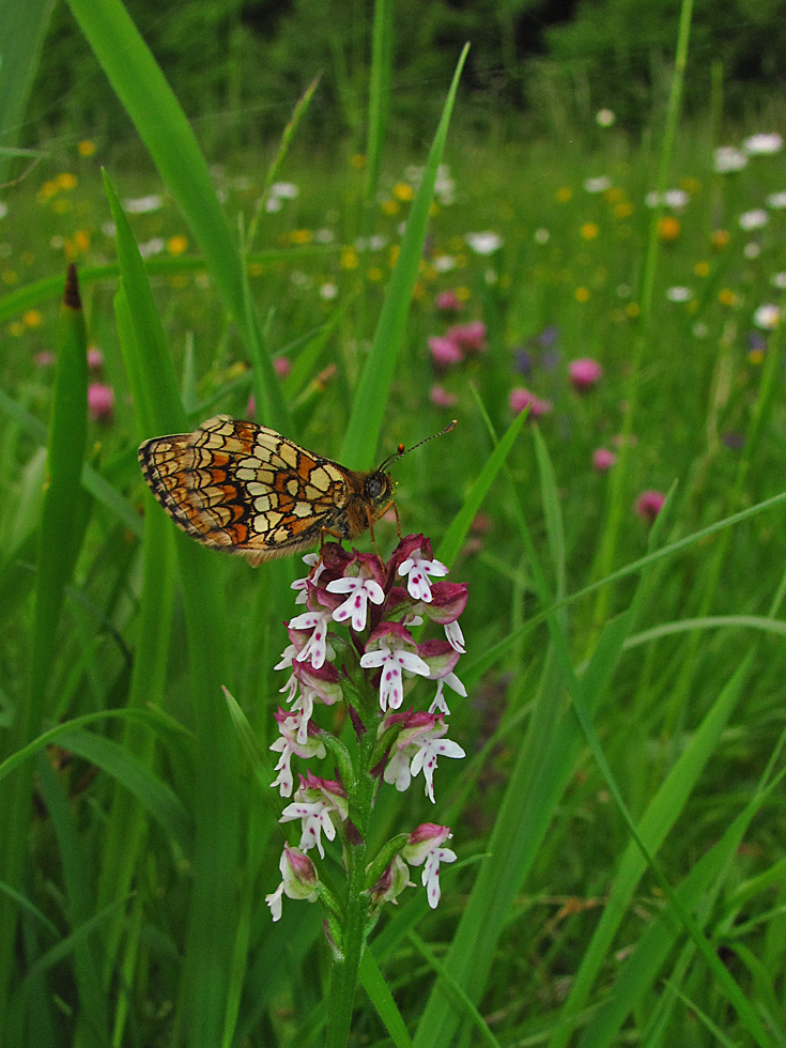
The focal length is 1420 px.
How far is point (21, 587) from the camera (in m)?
0.163
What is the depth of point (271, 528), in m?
0.146
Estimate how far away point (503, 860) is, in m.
0.145
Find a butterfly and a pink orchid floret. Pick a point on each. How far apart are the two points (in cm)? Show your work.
Butterfly: pixel (261, 490), depth ≈ 14.9 cm
Pink orchid floret: pixel (393, 661), depth ≈ 12.0 cm
Offset in the image plane ≈ 2.1 cm
Depth offset = 14.9 − 12.0 = 2.9 cm
Straight-line distance = √(offset in the image plane² + depth offset²) = √(2.1² + 2.9²) = 3.6 cm
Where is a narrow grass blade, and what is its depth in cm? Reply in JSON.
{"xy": [396, 310], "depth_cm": 15.2}
